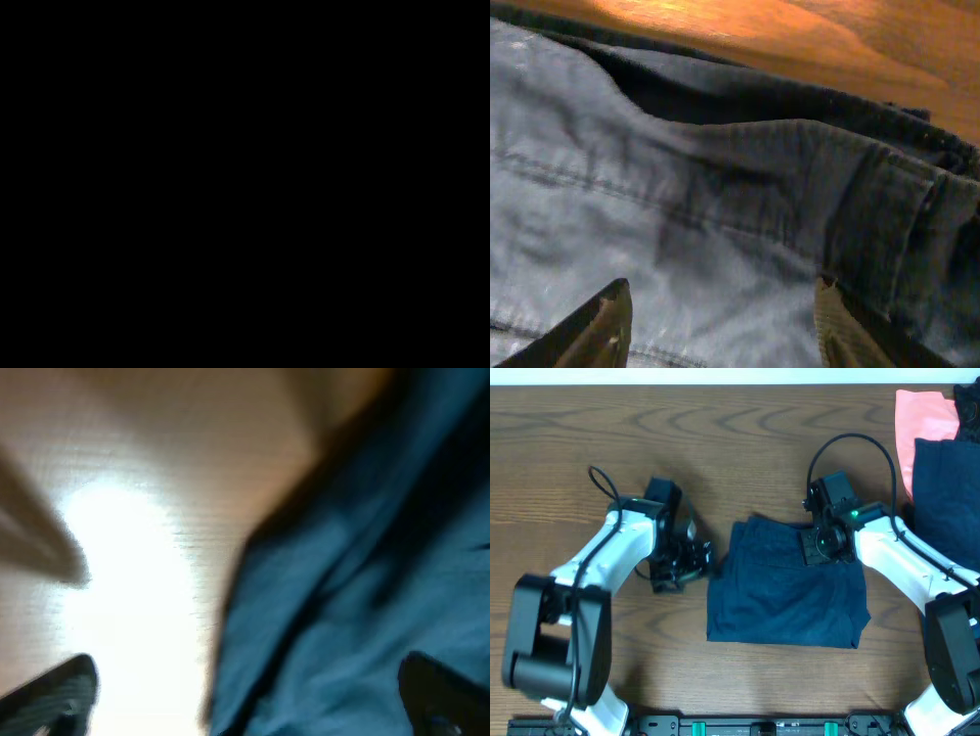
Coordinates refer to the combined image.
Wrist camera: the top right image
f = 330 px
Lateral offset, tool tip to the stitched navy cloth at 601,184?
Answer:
left 40 mm
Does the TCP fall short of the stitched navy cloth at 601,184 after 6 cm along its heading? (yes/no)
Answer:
no
